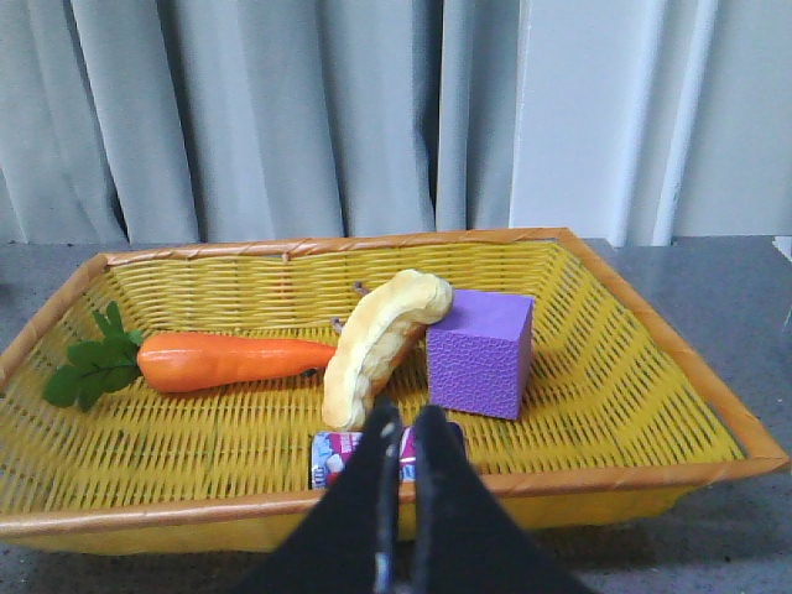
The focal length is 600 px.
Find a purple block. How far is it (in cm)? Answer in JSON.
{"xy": [479, 345], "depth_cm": 37.4}
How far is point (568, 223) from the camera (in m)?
0.695
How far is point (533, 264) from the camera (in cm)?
50.6
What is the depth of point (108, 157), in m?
0.627
